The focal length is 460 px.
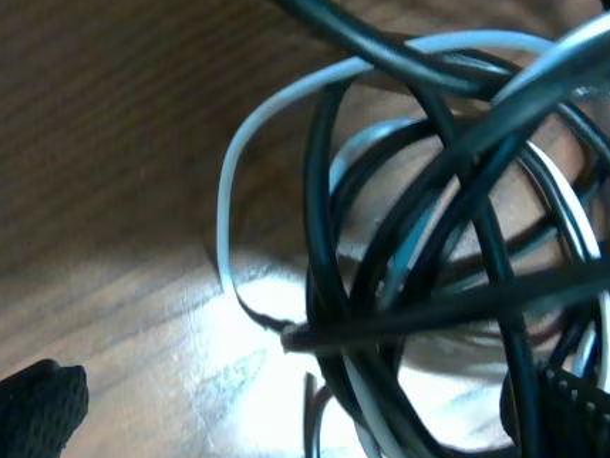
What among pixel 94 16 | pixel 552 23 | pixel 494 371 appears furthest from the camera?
pixel 494 371

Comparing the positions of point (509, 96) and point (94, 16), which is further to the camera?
point (94, 16)

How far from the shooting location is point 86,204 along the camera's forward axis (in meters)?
0.120

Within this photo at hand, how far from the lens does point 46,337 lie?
12.6 centimetres

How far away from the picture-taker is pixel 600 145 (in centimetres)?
13.1

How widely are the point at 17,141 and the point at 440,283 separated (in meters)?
0.123

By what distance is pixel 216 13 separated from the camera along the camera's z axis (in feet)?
0.373

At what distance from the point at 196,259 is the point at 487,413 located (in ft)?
0.371

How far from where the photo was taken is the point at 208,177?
123 mm

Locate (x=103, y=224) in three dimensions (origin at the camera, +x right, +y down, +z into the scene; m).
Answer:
(-0.054, -0.001, 0.122)

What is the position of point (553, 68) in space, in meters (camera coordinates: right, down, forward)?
(0.038, -0.024, 0.070)

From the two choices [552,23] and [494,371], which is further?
[494,371]

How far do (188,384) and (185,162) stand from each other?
0.217 feet

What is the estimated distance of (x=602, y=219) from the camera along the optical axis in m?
0.149

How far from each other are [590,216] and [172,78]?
13.4 centimetres

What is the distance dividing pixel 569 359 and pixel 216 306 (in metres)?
0.120

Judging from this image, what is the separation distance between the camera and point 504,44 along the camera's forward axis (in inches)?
4.78

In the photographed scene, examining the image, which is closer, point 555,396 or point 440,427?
point 555,396

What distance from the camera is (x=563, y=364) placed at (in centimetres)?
15.6

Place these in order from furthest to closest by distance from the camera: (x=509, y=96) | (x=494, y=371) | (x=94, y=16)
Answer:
(x=494, y=371) → (x=94, y=16) → (x=509, y=96)

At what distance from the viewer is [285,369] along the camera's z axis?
0.468ft

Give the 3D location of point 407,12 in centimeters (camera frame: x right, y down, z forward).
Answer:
(2.7, -5.7, 12.2)

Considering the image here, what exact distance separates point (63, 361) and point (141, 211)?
5.0 cm
